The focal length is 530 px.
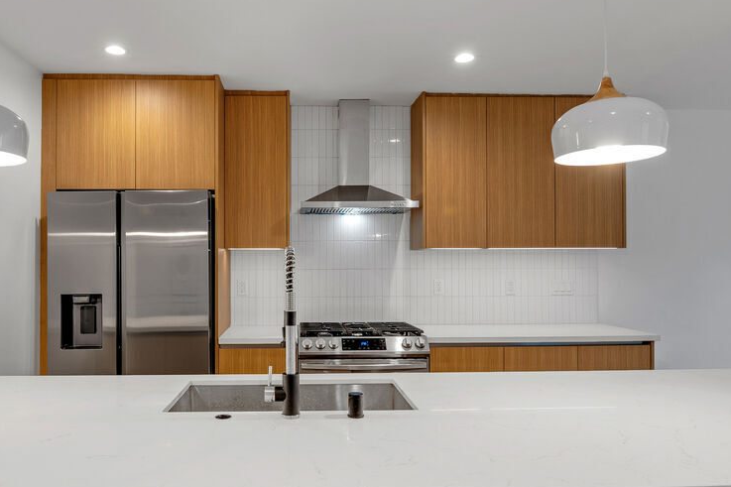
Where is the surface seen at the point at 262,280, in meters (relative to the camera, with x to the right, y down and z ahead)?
(-0.76, 0.27, 3.80)

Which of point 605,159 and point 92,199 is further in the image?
point 92,199

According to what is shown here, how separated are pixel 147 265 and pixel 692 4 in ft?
9.70

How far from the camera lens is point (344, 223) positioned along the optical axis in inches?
155

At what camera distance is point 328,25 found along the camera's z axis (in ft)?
8.42

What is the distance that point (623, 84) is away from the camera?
3655 millimetres

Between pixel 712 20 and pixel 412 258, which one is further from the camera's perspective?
pixel 412 258

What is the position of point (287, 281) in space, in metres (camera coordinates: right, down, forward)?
(-0.23, 0.11, 1.54)

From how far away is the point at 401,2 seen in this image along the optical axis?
2.38 meters

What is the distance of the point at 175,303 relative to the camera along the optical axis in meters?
2.90

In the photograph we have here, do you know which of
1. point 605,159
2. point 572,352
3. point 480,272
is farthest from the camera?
point 480,272

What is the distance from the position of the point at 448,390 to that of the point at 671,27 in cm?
218

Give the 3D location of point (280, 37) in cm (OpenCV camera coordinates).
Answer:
(-44, -105, 267)

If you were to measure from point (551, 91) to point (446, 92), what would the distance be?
0.70 meters

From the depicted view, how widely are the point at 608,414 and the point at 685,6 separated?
1979 mm

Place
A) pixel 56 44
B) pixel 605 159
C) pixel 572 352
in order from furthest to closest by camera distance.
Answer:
pixel 572 352 > pixel 56 44 > pixel 605 159

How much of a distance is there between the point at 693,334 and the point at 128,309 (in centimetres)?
404

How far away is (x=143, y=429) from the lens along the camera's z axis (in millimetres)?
1326

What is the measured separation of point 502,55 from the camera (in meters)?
3.03

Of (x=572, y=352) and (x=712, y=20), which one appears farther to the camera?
(x=572, y=352)

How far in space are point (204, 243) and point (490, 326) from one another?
211 centimetres

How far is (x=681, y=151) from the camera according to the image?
428 cm

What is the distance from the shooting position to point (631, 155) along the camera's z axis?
183cm
